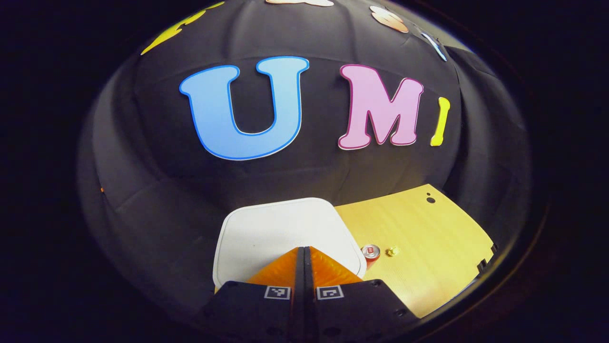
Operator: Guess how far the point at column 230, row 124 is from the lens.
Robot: The depth is 13.4 in.
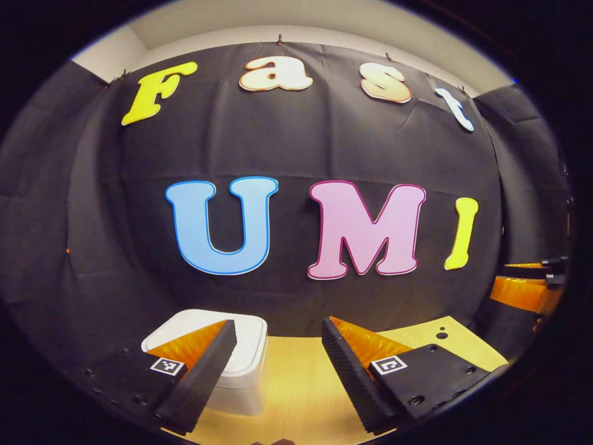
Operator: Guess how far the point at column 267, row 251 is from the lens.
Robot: The depth is 21.4 in.
